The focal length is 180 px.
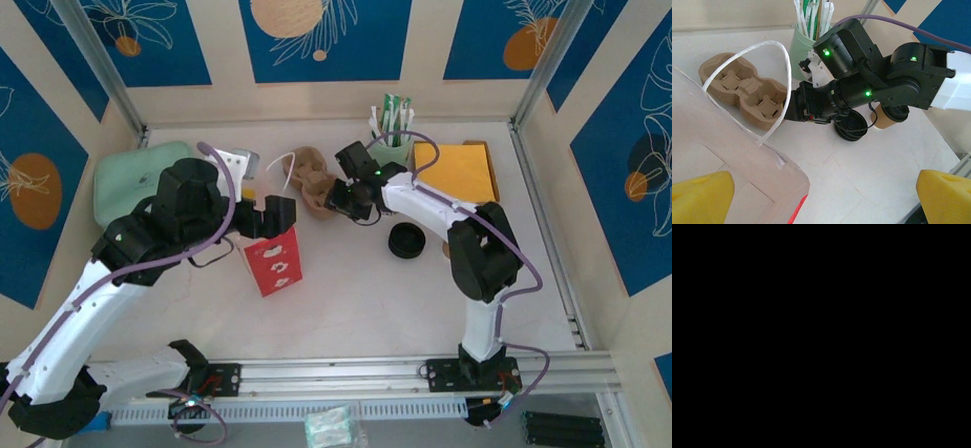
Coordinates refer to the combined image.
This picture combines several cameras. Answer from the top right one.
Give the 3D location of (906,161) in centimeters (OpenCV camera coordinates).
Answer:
(26.1, 15.3, 56.5)

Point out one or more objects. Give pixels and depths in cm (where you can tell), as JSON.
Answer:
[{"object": "white handle", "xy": [788, 70]}, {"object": "takeout coffee", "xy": [886, 122], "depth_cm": 53.6}]

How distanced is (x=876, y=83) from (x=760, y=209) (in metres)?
0.34

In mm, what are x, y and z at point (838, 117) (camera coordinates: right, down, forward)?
(32, 11, 366)

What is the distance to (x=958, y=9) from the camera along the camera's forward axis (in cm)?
59.5

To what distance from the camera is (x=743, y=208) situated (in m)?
0.37

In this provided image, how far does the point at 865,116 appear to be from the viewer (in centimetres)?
59.6

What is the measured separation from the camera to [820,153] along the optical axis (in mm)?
481

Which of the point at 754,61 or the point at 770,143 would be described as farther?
the point at 754,61

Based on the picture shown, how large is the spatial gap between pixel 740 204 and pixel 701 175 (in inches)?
3.80

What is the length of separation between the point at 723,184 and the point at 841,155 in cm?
43.3

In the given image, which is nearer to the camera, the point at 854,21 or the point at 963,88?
the point at 963,88

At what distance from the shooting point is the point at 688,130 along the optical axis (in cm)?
40.0

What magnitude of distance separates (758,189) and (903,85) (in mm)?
351

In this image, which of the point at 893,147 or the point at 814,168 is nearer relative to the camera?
the point at 814,168

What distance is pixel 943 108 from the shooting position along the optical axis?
0.23 meters

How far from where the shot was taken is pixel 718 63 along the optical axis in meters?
0.43

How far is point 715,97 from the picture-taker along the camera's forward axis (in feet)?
1.37
